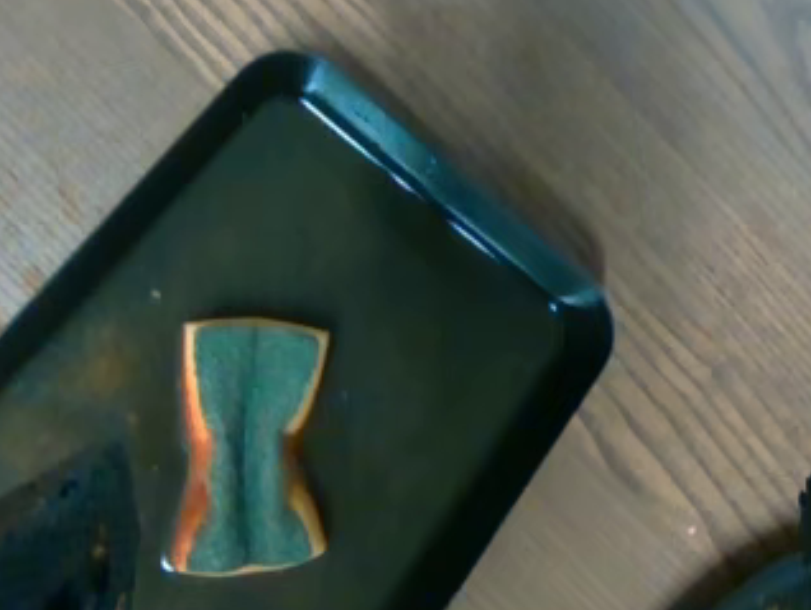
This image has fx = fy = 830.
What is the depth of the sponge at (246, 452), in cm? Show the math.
Real span: about 9.2 cm
Endpoints: (245, 573), (249, 320)
Apparent span = sqrt((249 - 245)^2 + (573 - 320)^2) = 253 px
Depth = focal length * real span / apparent span = 830 * 9.2 / 253 = 30.2 cm
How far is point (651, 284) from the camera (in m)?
0.402
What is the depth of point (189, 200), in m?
0.342
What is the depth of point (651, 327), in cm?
39.8
